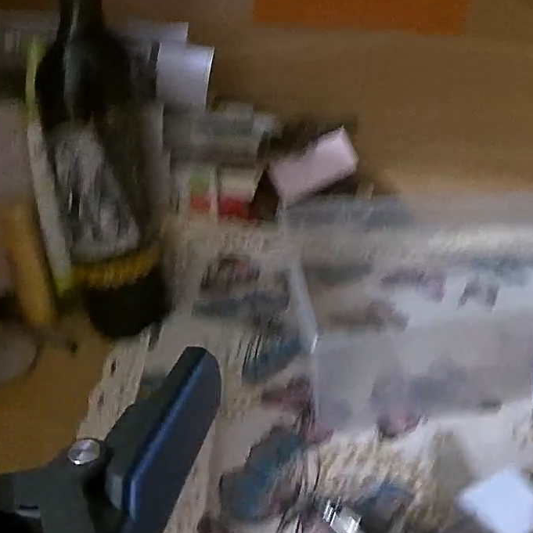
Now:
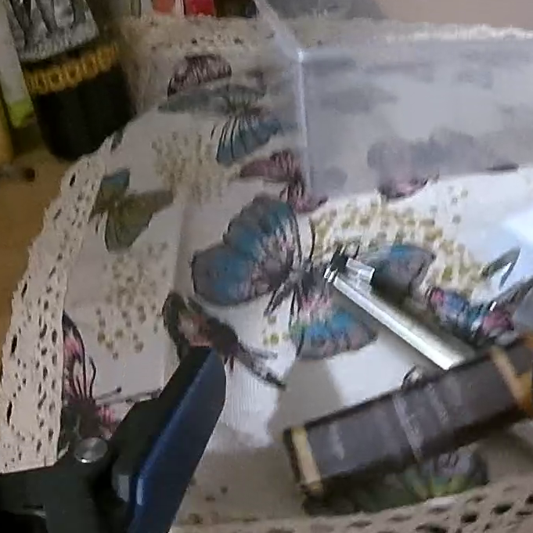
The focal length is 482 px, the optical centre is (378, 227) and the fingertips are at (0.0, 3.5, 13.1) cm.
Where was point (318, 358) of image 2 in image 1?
out of view
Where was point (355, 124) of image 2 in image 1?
[362, 359]
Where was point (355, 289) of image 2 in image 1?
[345, 531]
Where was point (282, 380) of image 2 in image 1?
out of view
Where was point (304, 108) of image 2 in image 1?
[315, 346]
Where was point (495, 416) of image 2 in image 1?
out of view
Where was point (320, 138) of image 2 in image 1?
[329, 375]
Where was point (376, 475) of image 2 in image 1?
out of view
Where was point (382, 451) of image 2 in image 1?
out of view
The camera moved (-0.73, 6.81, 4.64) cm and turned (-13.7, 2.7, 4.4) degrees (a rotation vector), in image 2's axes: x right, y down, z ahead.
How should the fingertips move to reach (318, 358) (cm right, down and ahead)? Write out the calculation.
Same point in image 1: out of view, so can't triangulate
Depth by eye ≈ 15.6 cm
Right of the camera ≈ -2.0 cm
Down from the camera ≈ 4.4 cm
Offset = (right, down, depth) - fingertips = (-2.0, 4.4, 15.6) - (0.0, 3.5, 13.1) = (-2.0, 0.9, 2.5) cm
Is that point where the fingertips would close? no
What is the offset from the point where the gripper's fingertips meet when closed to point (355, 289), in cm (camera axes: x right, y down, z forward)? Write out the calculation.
Same point in image 1: (345, 531)
Lens distortion: too large to triangulate
Depth by eye ≈ 16.8 cm
Right of the camera = (x - centre x) * depth / focal length = (355 - 378) * 16.8 / 482 = -0.8 cm
Down from the camera = (y - centre y) * depth / focal length = (289 - 227) * 16.8 / 482 = 2.2 cm
Offset = (right, down, depth) - fingertips = (-0.8, 2.2, 16.8) - (0.0, 3.5, 13.1) = (-0.8, -1.3, 3.7) cm
Is that point where the fingertips would close? no
